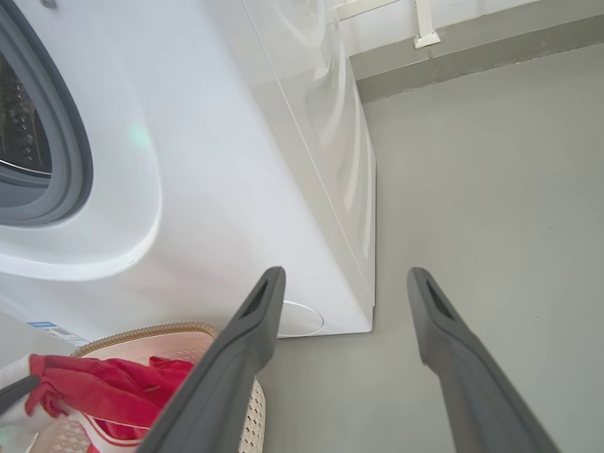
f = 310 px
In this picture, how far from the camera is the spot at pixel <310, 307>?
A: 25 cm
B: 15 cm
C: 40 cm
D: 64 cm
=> C
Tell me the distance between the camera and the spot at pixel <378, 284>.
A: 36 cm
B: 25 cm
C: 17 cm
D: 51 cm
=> D
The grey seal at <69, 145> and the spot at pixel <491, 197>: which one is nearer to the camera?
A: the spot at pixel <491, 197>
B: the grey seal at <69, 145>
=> B
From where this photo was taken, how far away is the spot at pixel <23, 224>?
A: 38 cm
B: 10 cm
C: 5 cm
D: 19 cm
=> A
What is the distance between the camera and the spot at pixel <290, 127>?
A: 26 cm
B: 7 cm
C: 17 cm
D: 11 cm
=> A
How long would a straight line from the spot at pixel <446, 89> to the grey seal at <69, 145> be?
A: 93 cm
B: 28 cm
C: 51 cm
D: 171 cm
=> A
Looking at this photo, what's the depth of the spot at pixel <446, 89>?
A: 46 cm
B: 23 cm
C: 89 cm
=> C
